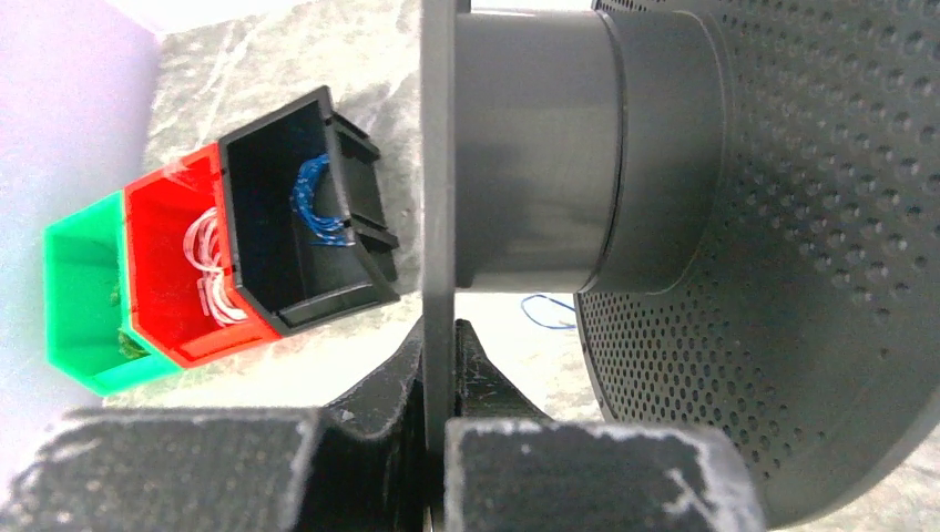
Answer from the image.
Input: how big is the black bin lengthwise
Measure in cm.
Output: 18.5 centimeters.
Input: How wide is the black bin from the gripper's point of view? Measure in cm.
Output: 12.7 centimeters.
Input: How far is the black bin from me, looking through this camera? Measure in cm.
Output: 46.0 centimeters.
